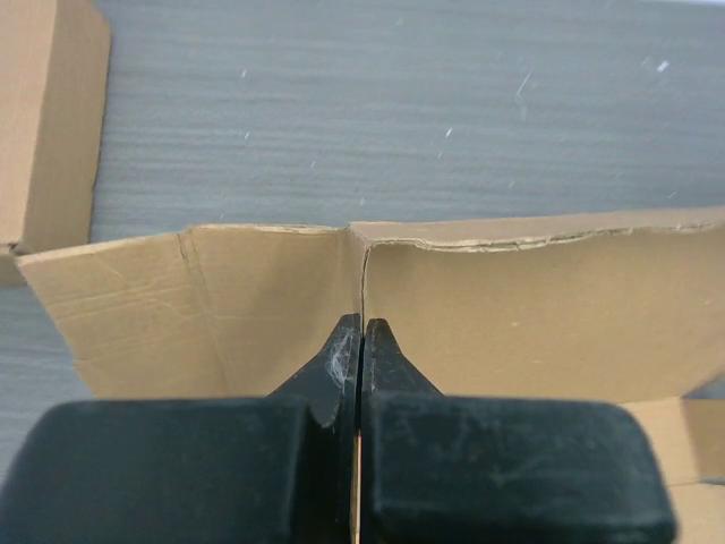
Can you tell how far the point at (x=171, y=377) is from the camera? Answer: The point at (x=171, y=377) has a depth from the camera of 19.9 cm.
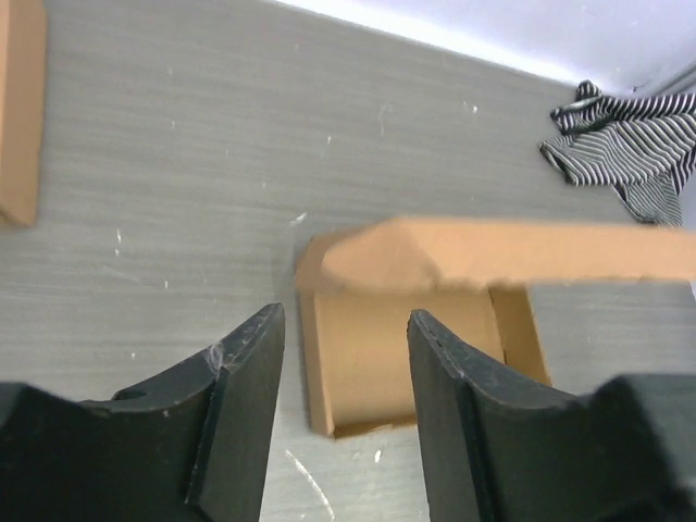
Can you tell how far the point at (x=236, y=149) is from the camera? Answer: The point at (x=236, y=149) has a depth from the camera of 49.5 cm.
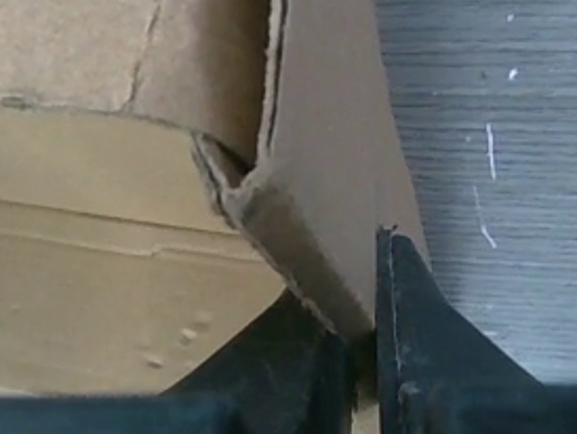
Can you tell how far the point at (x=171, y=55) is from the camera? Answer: The point at (x=171, y=55) has a depth from the camera of 6.5 cm.
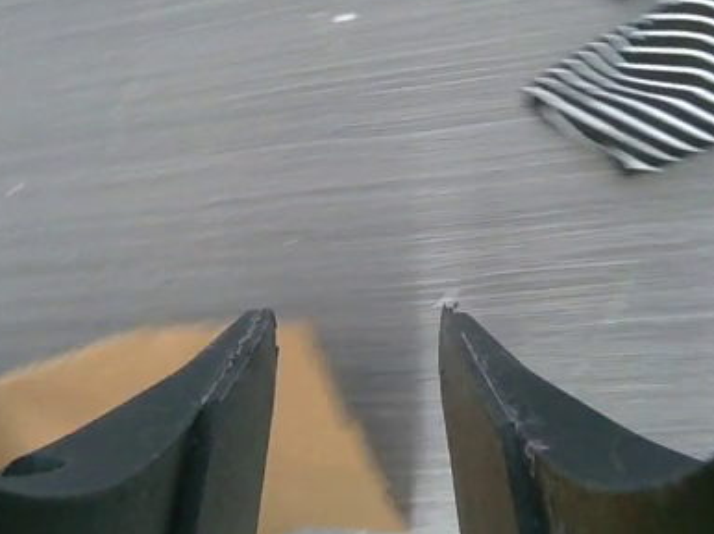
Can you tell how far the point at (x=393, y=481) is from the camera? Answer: The point at (x=393, y=481) has a depth from the camera of 38.9 cm.
